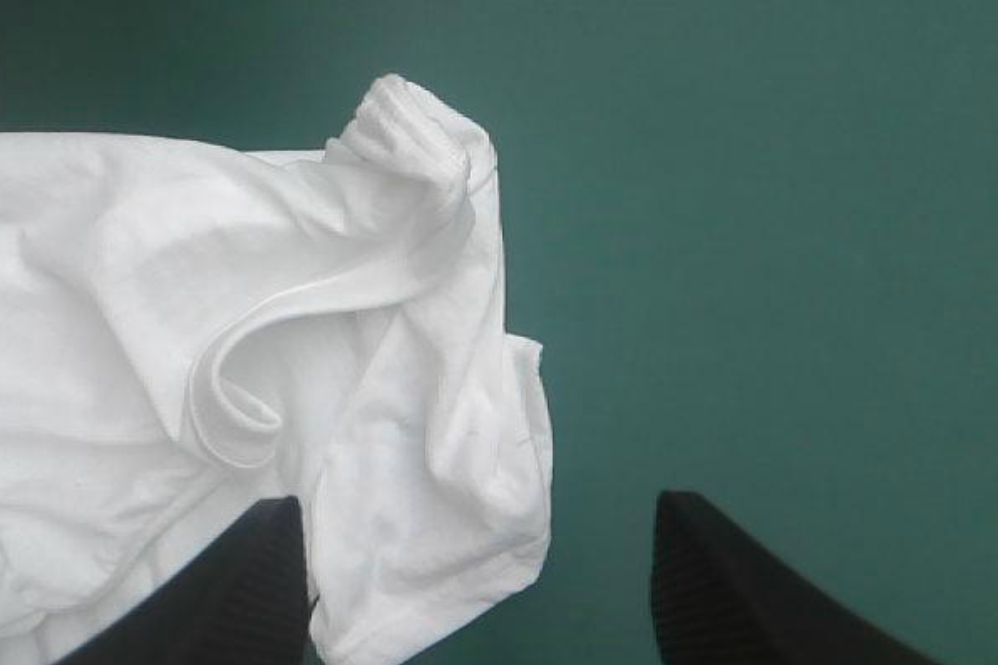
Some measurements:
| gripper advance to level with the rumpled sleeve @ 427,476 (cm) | 18.1 |
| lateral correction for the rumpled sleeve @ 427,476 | left |
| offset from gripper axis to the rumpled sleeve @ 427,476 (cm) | left: 1.5; down: 9.3 |
